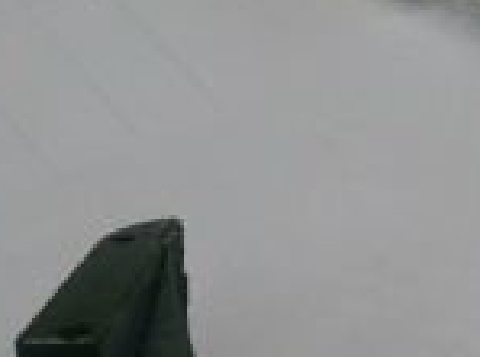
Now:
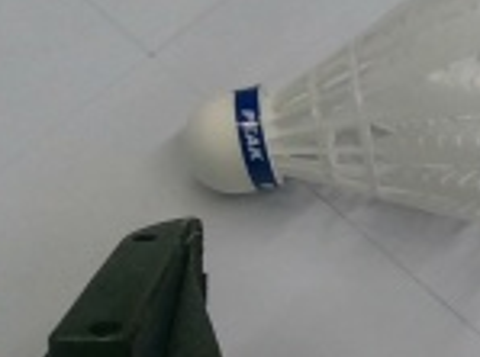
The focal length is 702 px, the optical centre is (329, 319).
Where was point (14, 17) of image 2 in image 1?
out of view
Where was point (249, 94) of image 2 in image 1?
out of view
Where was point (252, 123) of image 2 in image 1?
out of view
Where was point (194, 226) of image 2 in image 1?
on the gripper
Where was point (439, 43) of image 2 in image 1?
out of view
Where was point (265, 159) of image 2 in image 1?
out of view
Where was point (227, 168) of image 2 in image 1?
out of view
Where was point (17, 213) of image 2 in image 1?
out of view
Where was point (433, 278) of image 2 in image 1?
out of view
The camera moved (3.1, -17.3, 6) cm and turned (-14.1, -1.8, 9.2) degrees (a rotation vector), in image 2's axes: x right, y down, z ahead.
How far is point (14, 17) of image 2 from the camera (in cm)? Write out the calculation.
Same point in image 1: out of view, so can't triangulate
Estimated depth: about 19.9 cm
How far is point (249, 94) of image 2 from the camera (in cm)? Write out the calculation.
Same point in image 1: out of view, so can't triangulate
Estimated depth: about 16.7 cm
